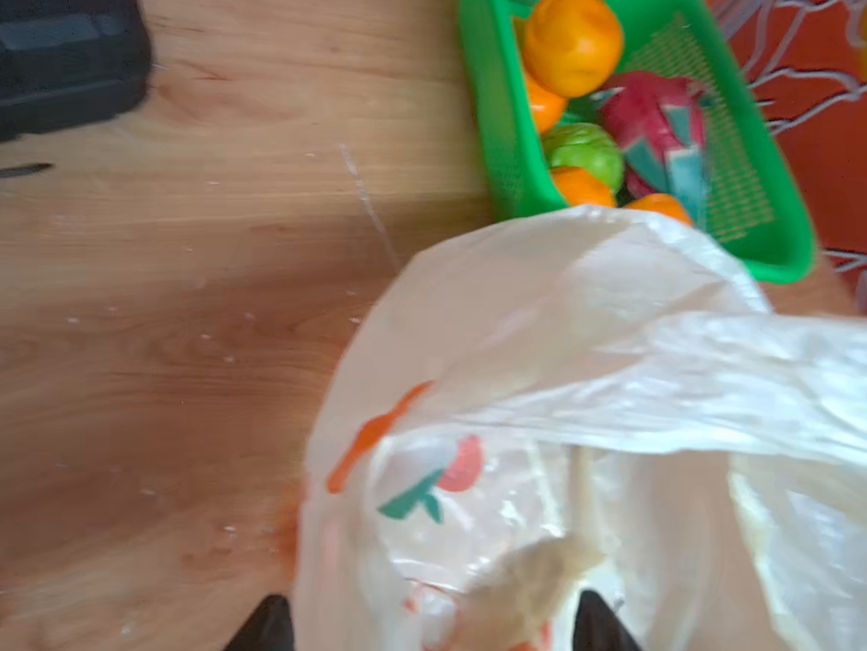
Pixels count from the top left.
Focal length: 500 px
Question: Would nudging the camera leftward bring the round orange toy fruit seen at (x=574, y=39) closer to the middle of the view?
A) yes
B) no
Answer: B) no

Question: Would turning the camera right swing it toward or away from the round orange toy fruit seen at (x=574, y=39)?
A) toward
B) away from
Answer: A) toward

